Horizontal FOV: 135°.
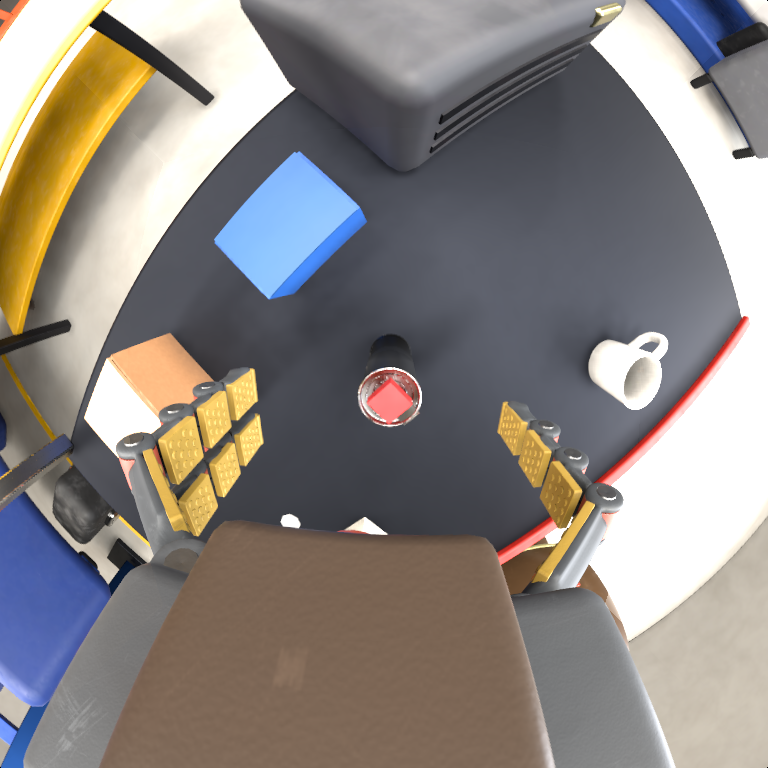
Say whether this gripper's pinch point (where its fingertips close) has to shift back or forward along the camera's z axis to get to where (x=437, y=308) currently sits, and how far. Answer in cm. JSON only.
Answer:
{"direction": "forward", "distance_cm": 14.1}

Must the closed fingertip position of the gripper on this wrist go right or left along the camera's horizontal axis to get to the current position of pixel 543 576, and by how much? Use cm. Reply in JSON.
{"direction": "right", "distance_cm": 4.1}

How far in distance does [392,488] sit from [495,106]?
0.418m

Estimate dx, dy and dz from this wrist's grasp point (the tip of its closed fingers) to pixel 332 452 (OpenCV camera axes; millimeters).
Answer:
(-56, 63, 196)

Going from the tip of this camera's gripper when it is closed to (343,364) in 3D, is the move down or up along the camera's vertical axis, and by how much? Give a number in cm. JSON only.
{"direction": "up", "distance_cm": 3.5}

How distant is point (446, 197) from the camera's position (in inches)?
10.75

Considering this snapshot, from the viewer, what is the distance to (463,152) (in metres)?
0.256

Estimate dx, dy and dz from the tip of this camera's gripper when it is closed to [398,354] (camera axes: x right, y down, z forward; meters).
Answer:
(0.014, -0.037, 0.077)

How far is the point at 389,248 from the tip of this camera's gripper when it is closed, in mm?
189

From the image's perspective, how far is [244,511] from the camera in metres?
0.402

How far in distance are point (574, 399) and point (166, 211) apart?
1.604 m

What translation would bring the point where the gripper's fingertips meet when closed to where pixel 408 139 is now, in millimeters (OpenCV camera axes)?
(19, -182, 11)

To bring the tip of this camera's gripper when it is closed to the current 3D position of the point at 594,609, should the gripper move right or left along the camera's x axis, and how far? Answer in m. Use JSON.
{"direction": "right", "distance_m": 0.037}

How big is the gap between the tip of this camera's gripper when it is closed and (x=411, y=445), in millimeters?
201

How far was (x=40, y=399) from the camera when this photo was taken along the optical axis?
4.667ft

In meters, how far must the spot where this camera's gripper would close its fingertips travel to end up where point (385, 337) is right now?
0.152

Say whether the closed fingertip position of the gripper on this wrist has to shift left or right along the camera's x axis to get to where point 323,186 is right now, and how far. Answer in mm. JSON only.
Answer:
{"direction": "left", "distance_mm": 42}

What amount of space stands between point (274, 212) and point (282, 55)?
0.456 feet

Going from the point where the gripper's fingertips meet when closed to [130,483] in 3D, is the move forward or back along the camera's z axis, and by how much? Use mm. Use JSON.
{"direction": "back", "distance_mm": 92}

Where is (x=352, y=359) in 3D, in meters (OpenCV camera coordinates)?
(-0.032, -0.025, 0.328)
